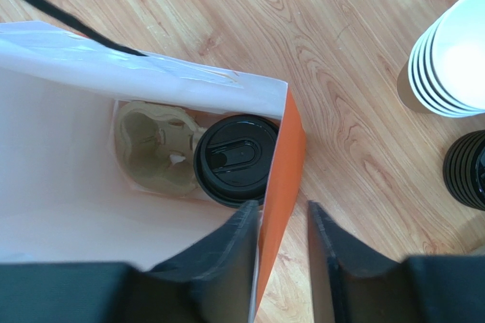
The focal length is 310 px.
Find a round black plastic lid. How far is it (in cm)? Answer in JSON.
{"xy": [234, 152], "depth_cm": 26.6}
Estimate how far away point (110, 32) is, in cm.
39.5
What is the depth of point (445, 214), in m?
0.377
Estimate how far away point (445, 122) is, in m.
0.369
